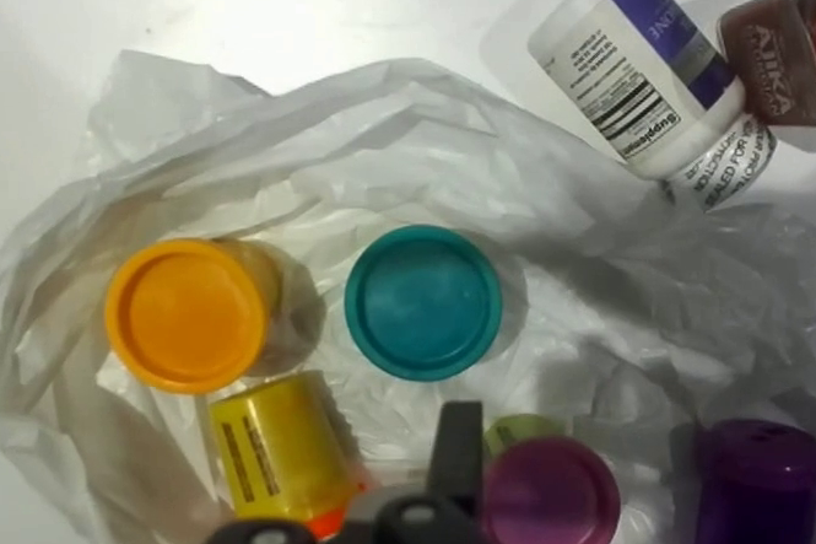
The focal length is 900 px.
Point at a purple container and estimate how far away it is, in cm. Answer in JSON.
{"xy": [762, 457], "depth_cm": 32.6}
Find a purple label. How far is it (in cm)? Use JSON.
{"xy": [642, 0], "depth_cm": 28.1}
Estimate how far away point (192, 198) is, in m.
0.295
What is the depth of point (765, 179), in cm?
34.0
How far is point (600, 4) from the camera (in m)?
0.279
